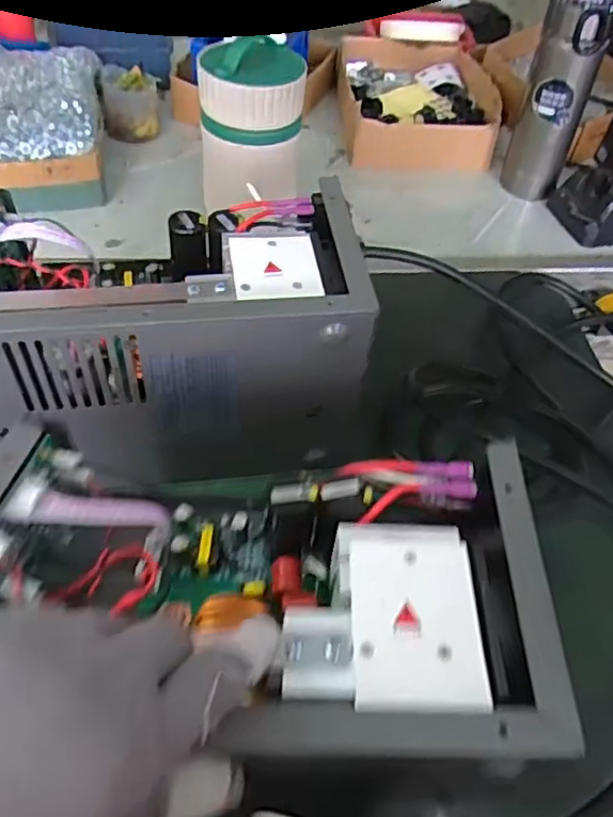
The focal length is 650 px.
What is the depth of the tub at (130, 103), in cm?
74.6
